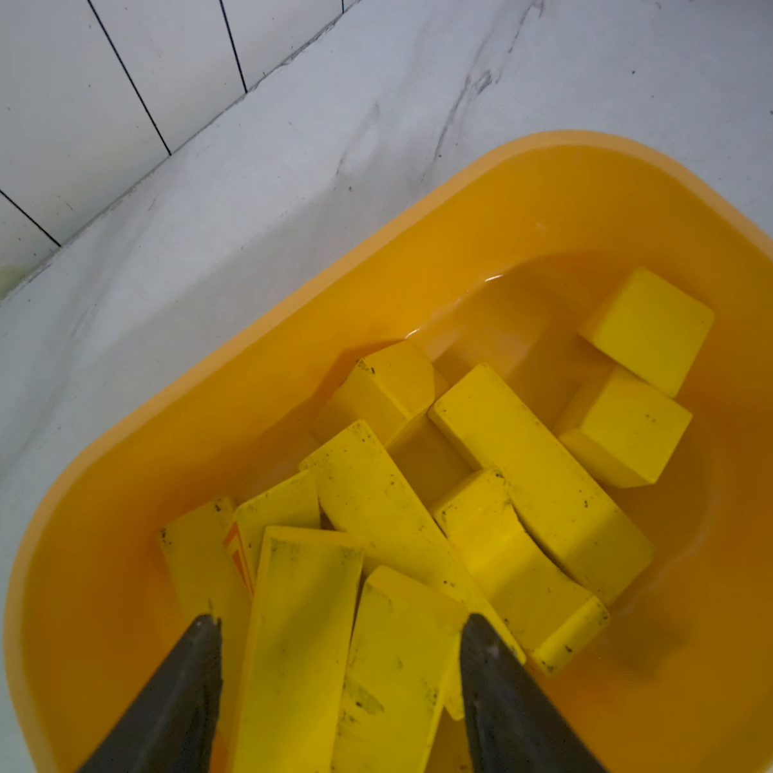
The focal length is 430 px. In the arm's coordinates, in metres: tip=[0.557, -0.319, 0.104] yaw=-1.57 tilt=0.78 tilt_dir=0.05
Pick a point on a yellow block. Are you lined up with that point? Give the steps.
Yellow block: pixel (310, 559)
Going straight down, the gripper lands at: (335, 607)
Gap right in the image ≈ -0.008 m
Gap up in the image ≈ 0.013 m
Image right, in the arm's axes = (cos(yaw), sin(yaw)) = (cos(-1.57), sin(-1.57)) = (0.001, -1.000)
Image up, in the arm's axes = (-sin(yaw), cos(yaw)) = (1.000, 0.001)
Move = gap right · image right + gap up · image up = -0.008 · (0.001, -1.000) + 0.013 · (1.000, 0.001) = (0.013, 0.008) m
Goal = tip + move = (0.557, -0.319) + (0.013, 0.008) = (0.570, -0.311) m
Distance to move = √(0.013² + 0.008²) = 0.015 m
Lined up (within 0.02 m)? 0.015 < 0.02, so yes
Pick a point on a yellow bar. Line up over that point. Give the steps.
Yellow bar: pixel (585, 533)
Going straight down, the gripper lands at: (335, 607)
Gap right in the image ≈ 0.089 m
Gap up in the image ≈ 0.020 m
Image right, in the arm's axes = (cos(yaw), sin(yaw)) = (cos(-1.57), sin(-1.57)) = (0.001, -1.000)
Image up, in the arm's axes = (-sin(yaw), cos(yaw)) = (1.000, 0.001)
Move = gap right · image right + gap up · image up = 0.089 · (0.001, -1.000) + 0.020 · (1.000, 0.001) = (0.020, -0.089) m
Goal = tip + move = (0.557, -0.319) + (0.020, -0.089) = (0.577, -0.408) m
Distance to move = √(0.020² + (-0.089)²) = 0.091 m
Lined up to begin with (within 0.02 m)? 0.091 ≥ 0.02, so no
